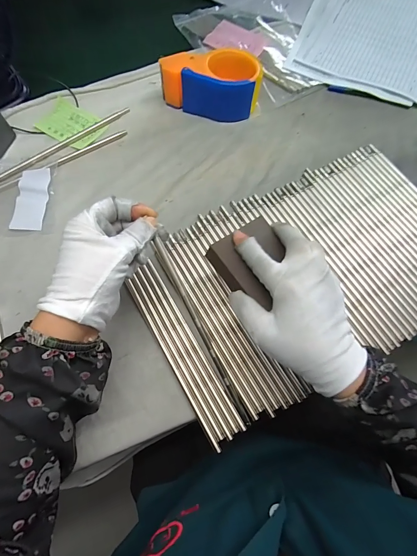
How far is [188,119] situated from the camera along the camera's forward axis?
453 mm

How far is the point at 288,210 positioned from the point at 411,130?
25.0cm

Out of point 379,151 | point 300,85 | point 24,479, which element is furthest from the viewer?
point 300,85

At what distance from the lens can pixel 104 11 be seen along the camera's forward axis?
66.2cm

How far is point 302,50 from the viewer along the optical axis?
498 millimetres

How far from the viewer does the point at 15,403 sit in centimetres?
20.2

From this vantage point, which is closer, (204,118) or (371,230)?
(371,230)

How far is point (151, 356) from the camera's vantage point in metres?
0.33

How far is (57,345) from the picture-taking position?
0.21 m

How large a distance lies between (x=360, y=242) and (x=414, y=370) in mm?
1138

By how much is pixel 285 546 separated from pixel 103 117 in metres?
0.54

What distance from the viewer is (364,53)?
0.49 m

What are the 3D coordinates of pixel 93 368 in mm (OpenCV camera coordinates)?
(-91, 72, 234)

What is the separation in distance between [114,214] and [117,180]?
185mm

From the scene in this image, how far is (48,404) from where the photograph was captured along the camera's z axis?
0.21 metres

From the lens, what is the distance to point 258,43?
0.50m

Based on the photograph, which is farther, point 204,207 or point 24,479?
point 204,207

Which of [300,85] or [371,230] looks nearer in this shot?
[371,230]

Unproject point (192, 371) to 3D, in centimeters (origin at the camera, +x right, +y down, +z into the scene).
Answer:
(-1.7, 10.0, 31.7)

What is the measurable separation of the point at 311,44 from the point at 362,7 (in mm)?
135

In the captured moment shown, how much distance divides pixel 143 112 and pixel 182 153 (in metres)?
0.10

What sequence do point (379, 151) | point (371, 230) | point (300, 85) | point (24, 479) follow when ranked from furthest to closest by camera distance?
point (300, 85) > point (379, 151) > point (371, 230) > point (24, 479)

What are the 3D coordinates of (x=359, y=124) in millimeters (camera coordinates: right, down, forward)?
(230, -233, 451)
